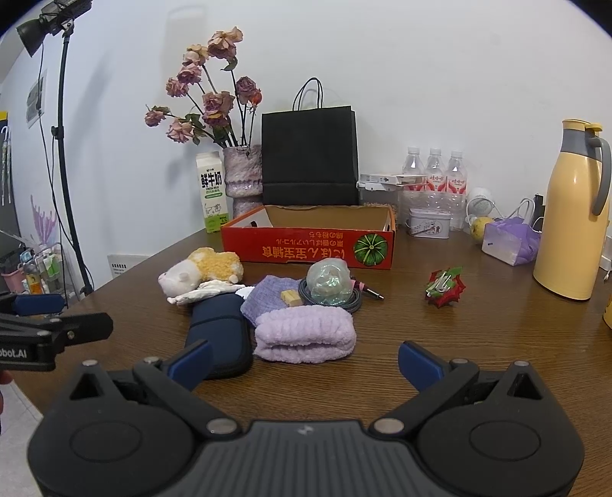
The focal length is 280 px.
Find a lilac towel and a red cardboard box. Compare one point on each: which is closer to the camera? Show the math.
Lilac towel: pixel (305, 333), depth: about 26.2 cm
Red cardboard box: pixel (271, 233), depth: about 50.6 cm
Comparison: 26.2 < 50.6
Closer: lilac towel
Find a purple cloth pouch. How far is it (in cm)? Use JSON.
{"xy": [511, 240], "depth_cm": 47.2}
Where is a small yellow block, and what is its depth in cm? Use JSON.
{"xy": [290, 297], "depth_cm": 38.1}
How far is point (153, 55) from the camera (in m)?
0.736
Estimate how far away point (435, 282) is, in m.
0.368
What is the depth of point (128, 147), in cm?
92.7
